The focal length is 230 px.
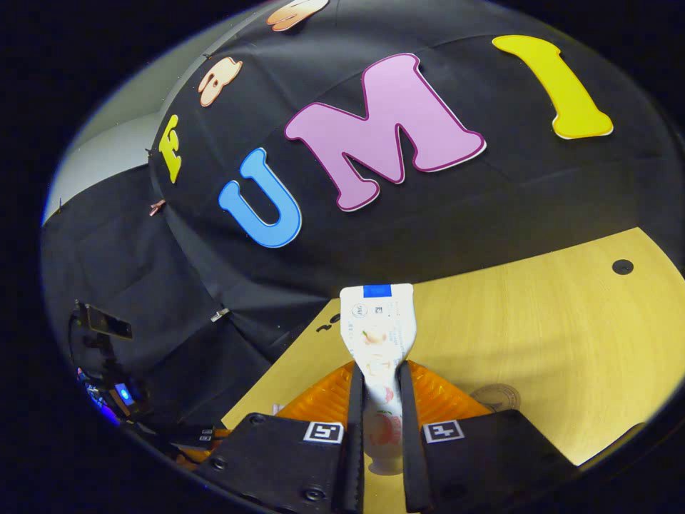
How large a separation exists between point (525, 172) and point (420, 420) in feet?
1.74

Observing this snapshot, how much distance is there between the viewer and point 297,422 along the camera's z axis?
0.06 meters

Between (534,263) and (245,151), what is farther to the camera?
(245,151)

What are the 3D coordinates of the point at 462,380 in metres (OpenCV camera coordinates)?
(0.194, 0.238, 0.294)

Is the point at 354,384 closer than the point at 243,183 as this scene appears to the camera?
Yes

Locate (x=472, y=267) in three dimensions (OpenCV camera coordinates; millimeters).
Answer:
(355, 31, 555)

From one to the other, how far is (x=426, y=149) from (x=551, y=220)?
353 mm

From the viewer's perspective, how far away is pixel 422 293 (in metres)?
0.65

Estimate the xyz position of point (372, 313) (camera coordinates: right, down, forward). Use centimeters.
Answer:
(1.7, 3.8, 13.3)

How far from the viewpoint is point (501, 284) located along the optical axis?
44.4 cm

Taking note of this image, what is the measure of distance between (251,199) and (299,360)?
65.2 centimetres

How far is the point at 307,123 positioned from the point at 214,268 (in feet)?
2.99

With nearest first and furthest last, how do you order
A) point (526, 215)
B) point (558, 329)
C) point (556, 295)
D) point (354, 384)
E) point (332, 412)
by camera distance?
point (332, 412), point (354, 384), point (558, 329), point (556, 295), point (526, 215)

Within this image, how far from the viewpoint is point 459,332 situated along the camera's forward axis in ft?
1.33

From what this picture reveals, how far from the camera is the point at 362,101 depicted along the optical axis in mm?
383

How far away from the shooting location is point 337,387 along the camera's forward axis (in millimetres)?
103

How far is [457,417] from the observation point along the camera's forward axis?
0.06m

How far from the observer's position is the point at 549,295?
1.003 ft

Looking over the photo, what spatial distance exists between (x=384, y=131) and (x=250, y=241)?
2.164ft

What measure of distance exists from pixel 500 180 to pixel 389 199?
0.895 ft

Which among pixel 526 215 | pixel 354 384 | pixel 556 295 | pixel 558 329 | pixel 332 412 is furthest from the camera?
pixel 526 215

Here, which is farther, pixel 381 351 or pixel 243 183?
pixel 243 183

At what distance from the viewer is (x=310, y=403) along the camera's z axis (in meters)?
0.09
